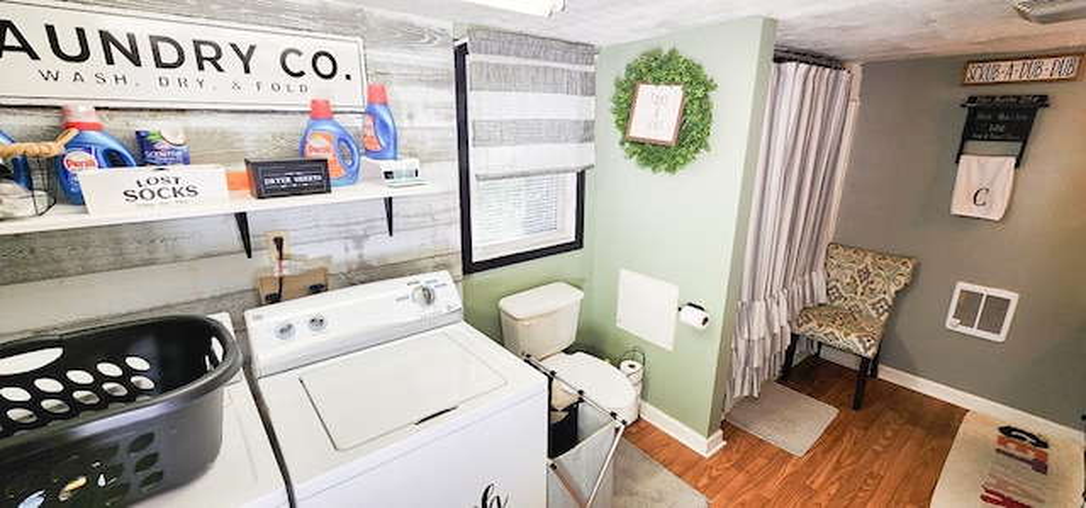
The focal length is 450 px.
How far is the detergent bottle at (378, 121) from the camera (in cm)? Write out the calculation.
Edges: (378, 83), (380, 160)
Real span ≈ 25.5 cm
Apparent span = √((380 − 378)² + (160 − 83)²) = 77 px
Distance = focal length × real span ÷ apparent span = 450 × 25.5 ÷ 77 = 149.0 cm
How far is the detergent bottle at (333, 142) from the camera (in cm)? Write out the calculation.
Edges: (310, 108), (359, 179)
Real span ≈ 26.4 cm
Apparent span = √((359 − 310)² + (179 − 108)²) = 86 px
Distance = focal length × real span ÷ apparent span = 450 × 26.4 ÷ 86 = 138.1 cm
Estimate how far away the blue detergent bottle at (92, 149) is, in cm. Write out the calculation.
Edges: (71, 105), (82, 204)
Real span ≈ 24.1 cm
Apparent span = √((82 − 71)² + (204 − 105)²) = 100 px
Distance = focal length × real span ÷ apparent span = 450 × 24.1 ÷ 100 = 108.5 cm
